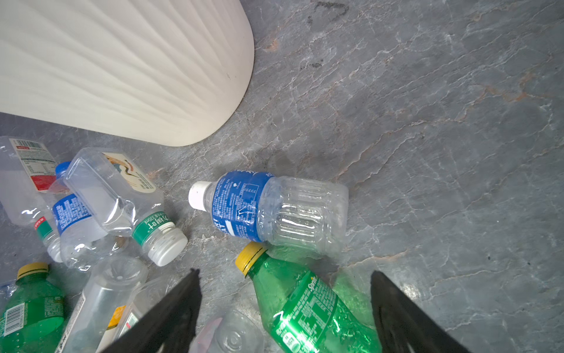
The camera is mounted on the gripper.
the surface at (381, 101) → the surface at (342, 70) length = 0.056 meters
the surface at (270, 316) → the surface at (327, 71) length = 0.241 meters
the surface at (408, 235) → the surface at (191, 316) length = 0.193 meters
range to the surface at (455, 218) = 0.184 meters
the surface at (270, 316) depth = 0.166 meters
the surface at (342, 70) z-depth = 0.228 meters
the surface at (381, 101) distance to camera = 0.213 meters
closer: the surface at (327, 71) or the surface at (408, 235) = the surface at (408, 235)
